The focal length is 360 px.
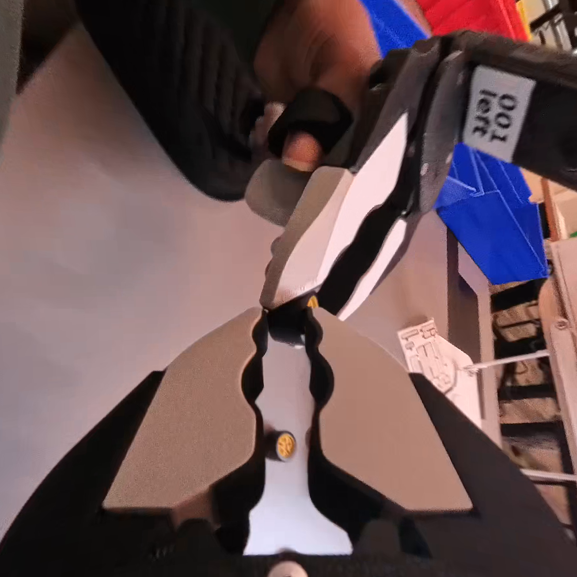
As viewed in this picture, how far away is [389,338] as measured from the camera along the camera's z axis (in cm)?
44.1

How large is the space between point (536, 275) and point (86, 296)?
2.679ft

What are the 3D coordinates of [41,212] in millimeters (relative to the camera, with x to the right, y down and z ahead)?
(-143, -41, 214)

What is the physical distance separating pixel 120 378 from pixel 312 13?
0.229m

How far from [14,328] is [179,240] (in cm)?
12.1

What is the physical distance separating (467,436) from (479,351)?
0.655 meters

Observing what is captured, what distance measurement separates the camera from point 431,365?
47.3 centimetres

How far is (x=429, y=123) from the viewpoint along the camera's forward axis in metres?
0.162

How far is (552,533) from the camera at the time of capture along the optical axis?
54mm

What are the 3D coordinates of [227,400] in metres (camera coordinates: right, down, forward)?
(-0.015, 0.028, 0.083)

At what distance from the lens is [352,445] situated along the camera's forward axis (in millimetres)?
71

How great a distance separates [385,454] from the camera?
6.8 centimetres

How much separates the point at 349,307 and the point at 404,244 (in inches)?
2.55

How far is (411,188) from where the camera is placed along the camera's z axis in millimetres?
186

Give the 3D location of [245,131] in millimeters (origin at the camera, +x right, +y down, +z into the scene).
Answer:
(-37, -131, 329)

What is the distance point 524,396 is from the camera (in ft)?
6.178

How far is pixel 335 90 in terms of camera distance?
17.1 cm

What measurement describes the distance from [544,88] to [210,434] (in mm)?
190
